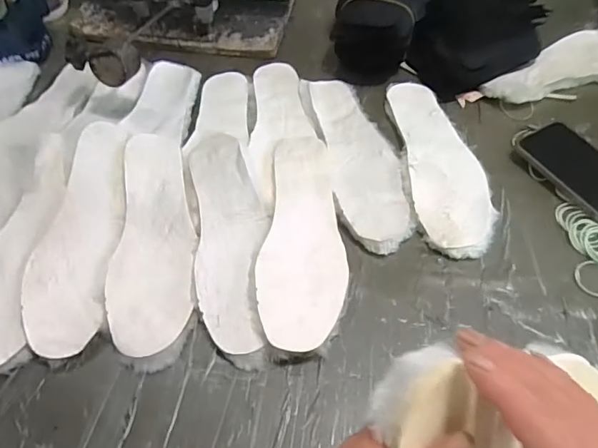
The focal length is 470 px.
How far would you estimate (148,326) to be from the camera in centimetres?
44.5

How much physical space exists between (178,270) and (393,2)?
1.553ft

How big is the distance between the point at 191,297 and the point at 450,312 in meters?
0.26

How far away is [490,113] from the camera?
2.078 feet

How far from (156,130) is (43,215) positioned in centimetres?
17.8

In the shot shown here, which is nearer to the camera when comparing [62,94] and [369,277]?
[369,277]

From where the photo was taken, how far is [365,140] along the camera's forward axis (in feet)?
1.92

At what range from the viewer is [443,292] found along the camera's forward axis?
0.48 metres

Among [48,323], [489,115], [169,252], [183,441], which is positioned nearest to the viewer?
[183,441]

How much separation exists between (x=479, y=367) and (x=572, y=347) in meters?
0.28

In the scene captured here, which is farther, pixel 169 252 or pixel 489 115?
pixel 489 115

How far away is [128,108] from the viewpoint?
0.64 metres

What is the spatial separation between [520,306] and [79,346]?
425 mm

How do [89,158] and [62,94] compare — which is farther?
[62,94]

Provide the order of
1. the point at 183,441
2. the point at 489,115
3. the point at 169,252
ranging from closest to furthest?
1. the point at 183,441
2. the point at 169,252
3. the point at 489,115

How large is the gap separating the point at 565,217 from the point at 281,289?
1.072 ft

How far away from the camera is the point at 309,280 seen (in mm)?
462

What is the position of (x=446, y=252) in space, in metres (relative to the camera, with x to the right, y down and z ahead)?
(0.156, 0.031, 0.498)

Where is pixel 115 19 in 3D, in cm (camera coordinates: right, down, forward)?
(-30.5, -34.0, 77.7)

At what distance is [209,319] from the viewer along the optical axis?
44.4 cm

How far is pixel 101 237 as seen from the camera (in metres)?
0.50

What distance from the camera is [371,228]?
0.51 metres

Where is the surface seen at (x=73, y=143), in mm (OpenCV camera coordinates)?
(-257, -93, 535)
